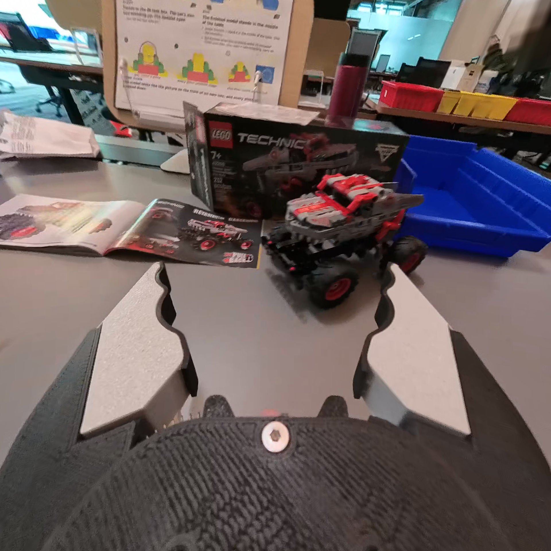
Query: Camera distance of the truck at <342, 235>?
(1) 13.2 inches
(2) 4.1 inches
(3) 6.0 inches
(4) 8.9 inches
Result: 4
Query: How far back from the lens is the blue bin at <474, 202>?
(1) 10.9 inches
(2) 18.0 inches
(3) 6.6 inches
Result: 2
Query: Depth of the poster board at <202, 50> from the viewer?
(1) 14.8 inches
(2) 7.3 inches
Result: 1
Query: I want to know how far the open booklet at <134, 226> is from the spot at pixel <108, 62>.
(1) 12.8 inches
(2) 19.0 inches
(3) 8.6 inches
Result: 1
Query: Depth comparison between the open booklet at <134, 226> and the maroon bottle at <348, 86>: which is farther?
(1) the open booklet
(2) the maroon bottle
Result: 2
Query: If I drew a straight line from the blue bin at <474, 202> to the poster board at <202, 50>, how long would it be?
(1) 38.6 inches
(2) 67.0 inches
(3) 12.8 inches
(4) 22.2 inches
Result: 4
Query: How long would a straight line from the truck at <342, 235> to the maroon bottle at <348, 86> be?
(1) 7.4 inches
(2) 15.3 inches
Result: 2
